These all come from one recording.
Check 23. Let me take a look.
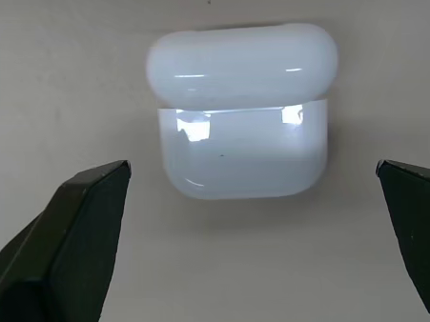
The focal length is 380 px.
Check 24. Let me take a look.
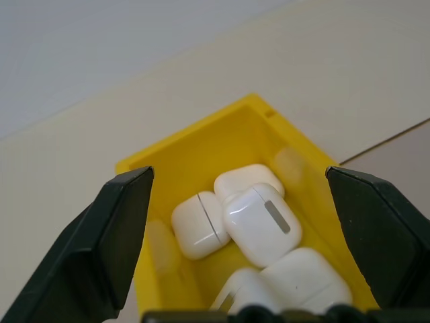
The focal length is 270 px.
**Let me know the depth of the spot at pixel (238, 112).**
0.194m

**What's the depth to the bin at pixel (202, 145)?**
0.196m

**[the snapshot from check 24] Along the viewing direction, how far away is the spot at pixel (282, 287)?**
0.152m

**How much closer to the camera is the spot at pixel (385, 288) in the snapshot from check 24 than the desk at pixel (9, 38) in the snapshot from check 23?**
0.052m

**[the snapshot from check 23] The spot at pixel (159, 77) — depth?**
0.104m

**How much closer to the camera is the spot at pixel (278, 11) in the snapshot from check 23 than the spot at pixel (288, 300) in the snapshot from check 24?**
0.029m

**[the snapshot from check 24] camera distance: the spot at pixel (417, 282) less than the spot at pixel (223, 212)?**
yes

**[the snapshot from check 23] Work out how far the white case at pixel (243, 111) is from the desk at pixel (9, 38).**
0.082m

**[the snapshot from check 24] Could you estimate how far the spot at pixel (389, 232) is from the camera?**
0.068m

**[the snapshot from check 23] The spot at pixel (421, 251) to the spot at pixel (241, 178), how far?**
0.053m

